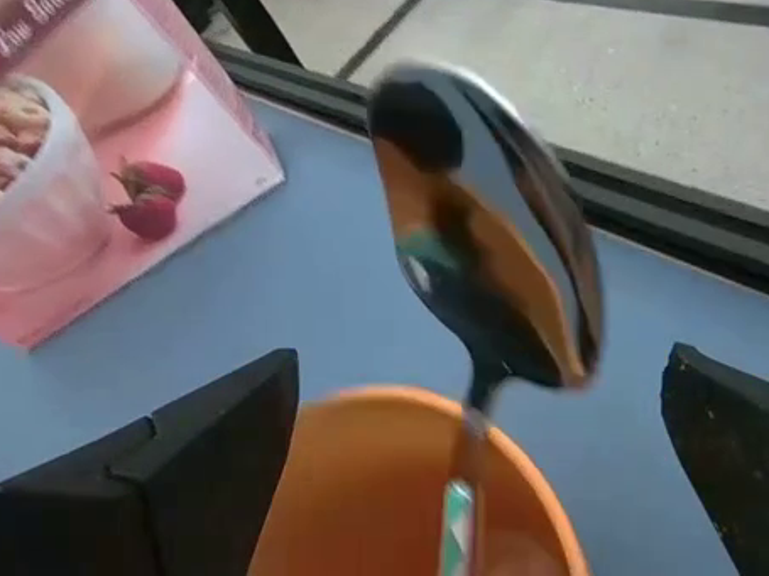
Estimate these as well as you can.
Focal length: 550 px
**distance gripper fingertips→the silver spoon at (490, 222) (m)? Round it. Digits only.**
0.05

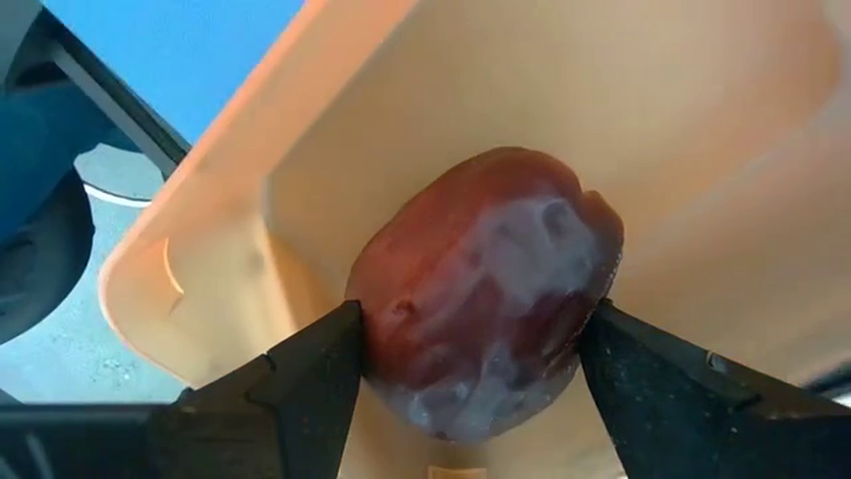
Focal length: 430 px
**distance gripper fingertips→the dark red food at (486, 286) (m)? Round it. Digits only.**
0.02

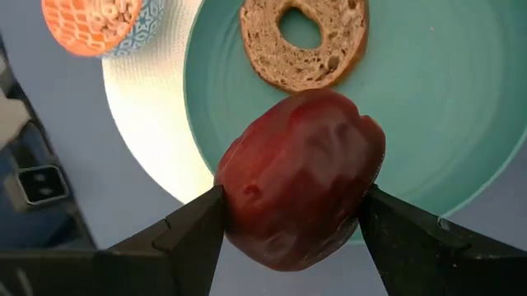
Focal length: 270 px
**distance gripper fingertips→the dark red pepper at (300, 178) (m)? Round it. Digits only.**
0.02

